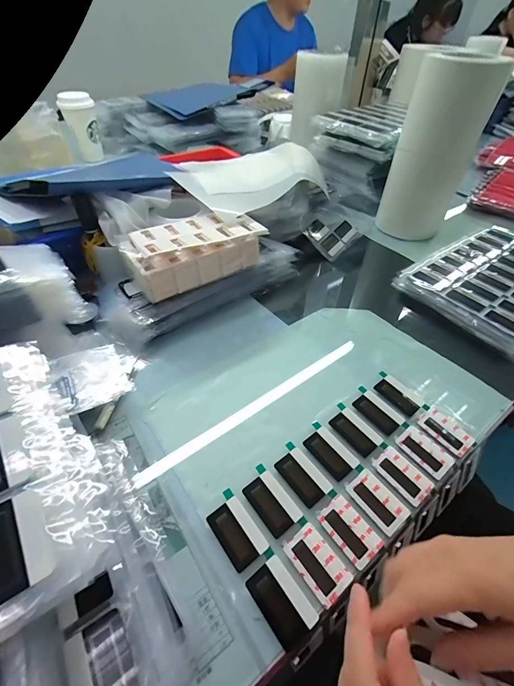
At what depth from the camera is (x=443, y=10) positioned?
1670mm

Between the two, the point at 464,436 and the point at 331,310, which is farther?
the point at 331,310

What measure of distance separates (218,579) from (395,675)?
14.5cm

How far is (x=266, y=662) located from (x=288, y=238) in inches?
23.35

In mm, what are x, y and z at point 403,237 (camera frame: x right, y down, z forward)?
(310, -223, 664)

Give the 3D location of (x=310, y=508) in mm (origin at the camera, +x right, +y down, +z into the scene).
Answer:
(51, 158, 296)

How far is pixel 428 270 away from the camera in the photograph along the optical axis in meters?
0.524

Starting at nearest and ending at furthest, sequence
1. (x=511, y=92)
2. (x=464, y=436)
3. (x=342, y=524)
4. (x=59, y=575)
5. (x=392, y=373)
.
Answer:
(x=59, y=575), (x=342, y=524), (x=464, y=436), (x=392, y=373), (x=511, y=92)

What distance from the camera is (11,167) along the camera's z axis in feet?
2.413

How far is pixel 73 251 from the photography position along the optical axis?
502 mm

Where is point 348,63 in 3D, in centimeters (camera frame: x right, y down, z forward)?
(24.1, -73.1, 83.5)

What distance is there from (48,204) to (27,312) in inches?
8.95

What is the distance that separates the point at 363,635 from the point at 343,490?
13.6 centimetres

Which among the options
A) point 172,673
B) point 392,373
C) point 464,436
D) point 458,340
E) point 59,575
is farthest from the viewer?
point 458,340

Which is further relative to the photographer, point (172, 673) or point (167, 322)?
point (167, 322)

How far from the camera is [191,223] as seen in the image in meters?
0.491

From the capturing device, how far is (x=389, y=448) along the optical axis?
13.35 inches

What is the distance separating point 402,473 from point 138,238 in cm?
45.1

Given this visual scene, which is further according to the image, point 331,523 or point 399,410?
point 399,410

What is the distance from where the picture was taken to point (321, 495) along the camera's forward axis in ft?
0.998

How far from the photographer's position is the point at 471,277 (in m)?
0.522

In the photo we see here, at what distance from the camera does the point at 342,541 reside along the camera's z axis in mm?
277

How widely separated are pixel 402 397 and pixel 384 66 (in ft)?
3.167
